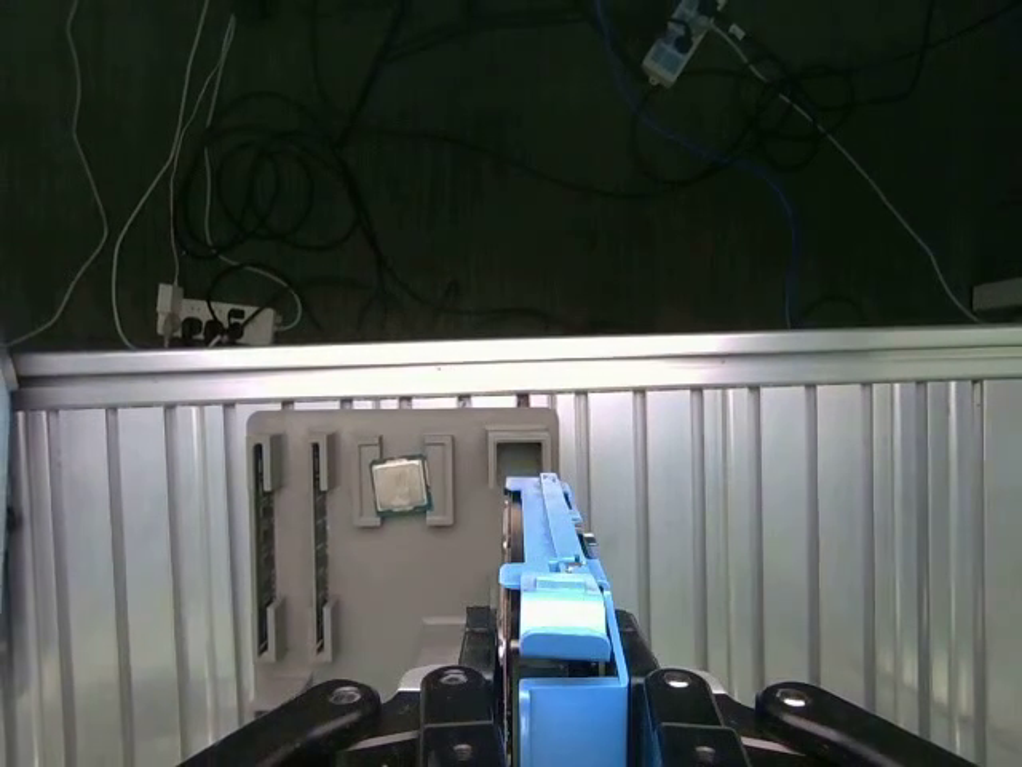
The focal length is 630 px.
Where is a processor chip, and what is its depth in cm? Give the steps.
Pixel: (401, 484)
Endpoints: (372, 489), (427, 483)
Apparent size = √((427 - 372)² + (489 - 483)²) = 55 px
Actual size ≈ 3.6 cm
Distance from the camera = focal length × actual size / apparent size = 630 × 3.6 / 55 = 41.2 cm
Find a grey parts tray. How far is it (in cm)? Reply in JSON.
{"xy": [321, 560], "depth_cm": 41.2}
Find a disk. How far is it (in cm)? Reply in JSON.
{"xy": [546, 552], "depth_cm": 16.9}
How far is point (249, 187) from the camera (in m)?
1.257
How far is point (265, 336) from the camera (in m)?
1.261
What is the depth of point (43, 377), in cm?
42.2
